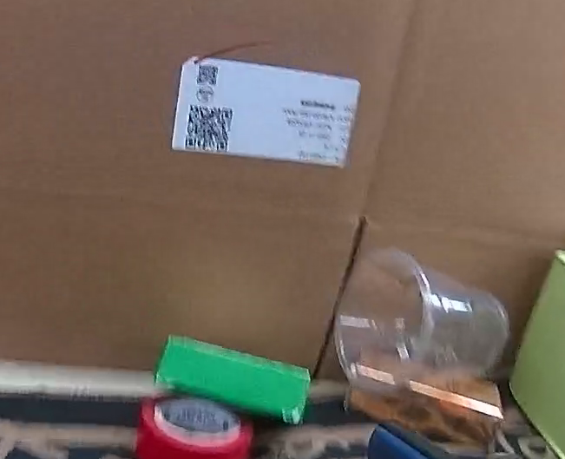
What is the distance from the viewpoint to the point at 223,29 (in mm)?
260

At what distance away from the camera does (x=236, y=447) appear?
0.243 meters

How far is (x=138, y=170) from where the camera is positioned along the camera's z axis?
0.892 ft

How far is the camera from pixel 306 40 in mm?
272

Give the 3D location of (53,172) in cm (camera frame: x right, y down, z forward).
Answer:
(-9.6, -2.5, 26.0)

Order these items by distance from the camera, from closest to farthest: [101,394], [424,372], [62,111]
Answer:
[62,111] < [101,394] < [424,372]

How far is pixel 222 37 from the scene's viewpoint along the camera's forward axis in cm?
26.1

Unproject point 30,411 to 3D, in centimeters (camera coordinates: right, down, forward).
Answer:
(-10.7, 7.8, 25.5)

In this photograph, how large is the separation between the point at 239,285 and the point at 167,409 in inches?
3.05

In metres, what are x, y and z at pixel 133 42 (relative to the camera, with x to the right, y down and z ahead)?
(-0.059, -0.077, 0.250)

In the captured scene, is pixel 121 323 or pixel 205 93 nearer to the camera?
pixel 205 93

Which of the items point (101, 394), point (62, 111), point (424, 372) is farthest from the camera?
point (424, 372)

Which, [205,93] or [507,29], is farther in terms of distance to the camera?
[507,29]

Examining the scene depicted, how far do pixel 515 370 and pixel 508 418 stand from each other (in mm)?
34

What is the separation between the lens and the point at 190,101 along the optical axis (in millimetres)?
267

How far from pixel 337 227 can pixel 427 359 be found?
7.8cm

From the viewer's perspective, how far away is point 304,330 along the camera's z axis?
0.329 meters

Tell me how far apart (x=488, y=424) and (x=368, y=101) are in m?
0.170

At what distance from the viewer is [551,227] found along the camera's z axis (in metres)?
0.359

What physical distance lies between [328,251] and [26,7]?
0.585 feet

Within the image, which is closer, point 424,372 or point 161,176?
point 161,176

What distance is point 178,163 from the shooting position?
276mm

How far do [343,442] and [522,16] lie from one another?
226 mm
